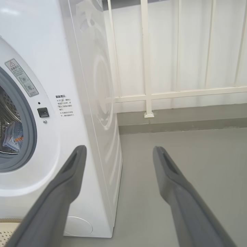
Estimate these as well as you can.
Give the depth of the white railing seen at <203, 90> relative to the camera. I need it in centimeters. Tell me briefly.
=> Roughly 133cm.
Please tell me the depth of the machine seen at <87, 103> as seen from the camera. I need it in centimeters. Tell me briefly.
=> Roughly 40cm from the viewpoint.
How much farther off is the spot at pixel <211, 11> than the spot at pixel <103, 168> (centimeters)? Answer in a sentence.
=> It's 69cm farther away.
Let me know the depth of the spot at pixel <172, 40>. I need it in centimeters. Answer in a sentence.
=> The camera is 130cm from the spot at pixel <172, 40>.
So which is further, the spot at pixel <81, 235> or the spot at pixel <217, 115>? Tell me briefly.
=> The spot at pixel <217, 115>.
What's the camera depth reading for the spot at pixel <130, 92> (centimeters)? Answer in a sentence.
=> I'd say 145cm.
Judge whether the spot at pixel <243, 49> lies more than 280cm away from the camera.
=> no
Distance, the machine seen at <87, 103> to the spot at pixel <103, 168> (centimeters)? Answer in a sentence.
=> The distance is about 21cm.
